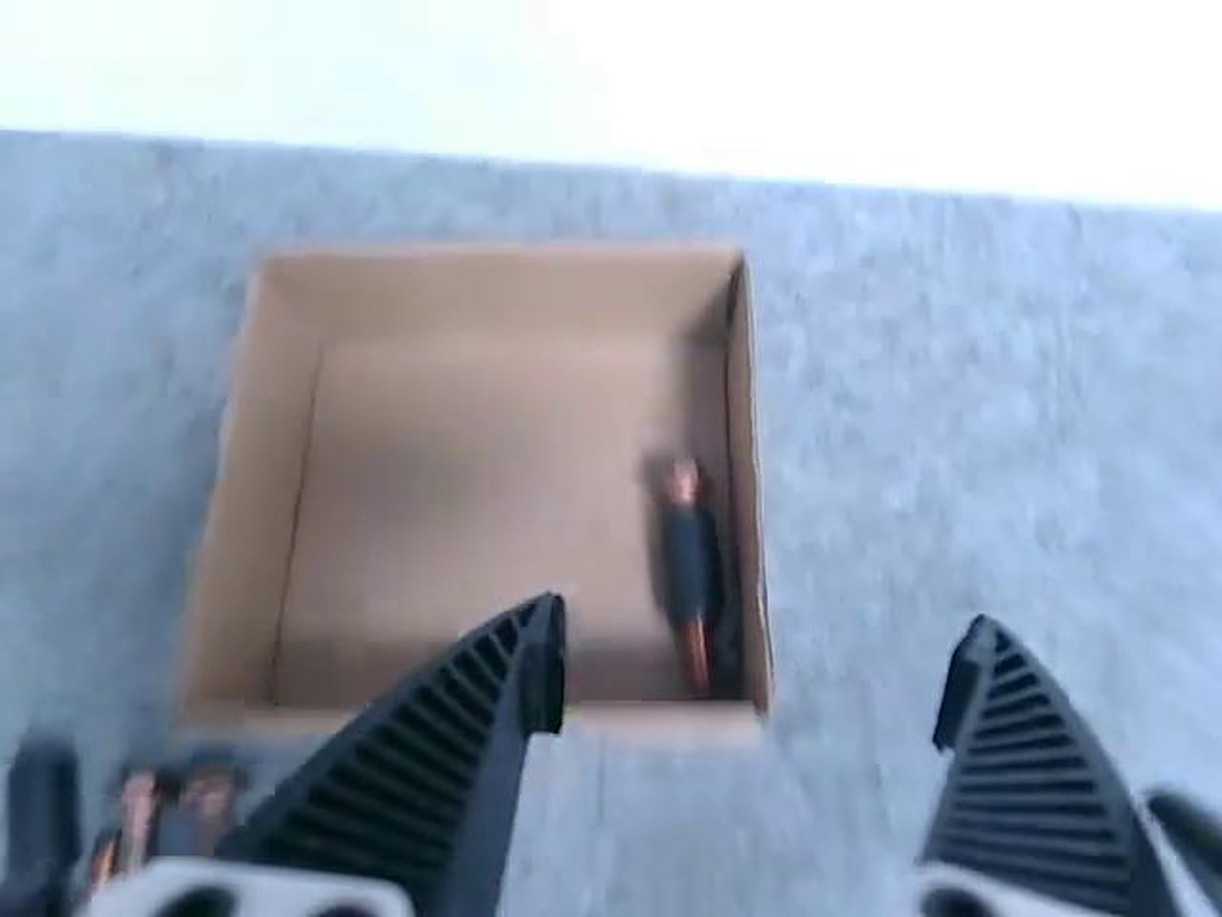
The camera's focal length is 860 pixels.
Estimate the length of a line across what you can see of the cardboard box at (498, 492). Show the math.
Real size ≈ 16.1 cm
Opposite edges: (212, 492), (757, 492)
Size in pixels = 757 − 212 = 545 px
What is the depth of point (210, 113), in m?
0.345
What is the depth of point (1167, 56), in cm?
28.4
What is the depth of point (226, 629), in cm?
25.2
